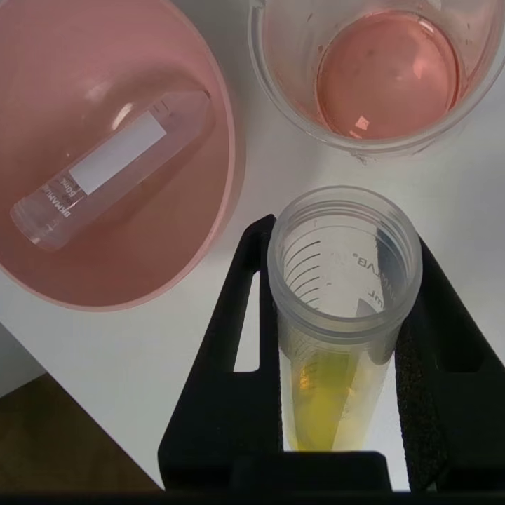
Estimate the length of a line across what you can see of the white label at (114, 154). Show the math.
Physical size: about 5.0 cm
Opposite edges: (77, 183), (157, 121)
Size in the image = sqrt((157 - 77)^2 + (183 - 121)^2) = 101 px
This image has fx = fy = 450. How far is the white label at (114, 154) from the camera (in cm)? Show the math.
Distance = focal length * physical size / size in the image = 450 * 5.0 / 101 = 22.3 cm
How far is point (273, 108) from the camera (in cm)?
25.9
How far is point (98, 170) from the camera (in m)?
0.22
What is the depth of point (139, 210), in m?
0.27
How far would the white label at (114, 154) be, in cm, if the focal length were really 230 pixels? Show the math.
Distance = focal length * physical size / size in the image = 230 * 5.0 / 101 = 11.4 cm
